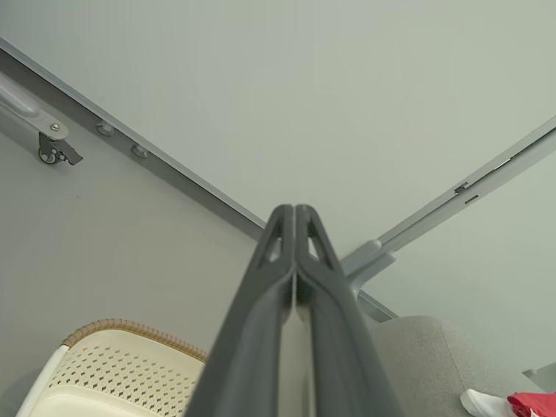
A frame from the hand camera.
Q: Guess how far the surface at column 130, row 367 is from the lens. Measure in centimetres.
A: 46.9 centimetres
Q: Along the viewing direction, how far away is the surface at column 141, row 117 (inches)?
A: 29.0 inches
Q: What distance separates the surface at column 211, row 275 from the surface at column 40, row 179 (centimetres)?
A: 37.3 centimetres
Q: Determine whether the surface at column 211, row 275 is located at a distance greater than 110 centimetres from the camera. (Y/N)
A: N
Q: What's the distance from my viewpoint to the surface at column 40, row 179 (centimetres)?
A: 63.3 centimetres
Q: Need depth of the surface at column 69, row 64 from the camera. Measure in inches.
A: 26.4 inches
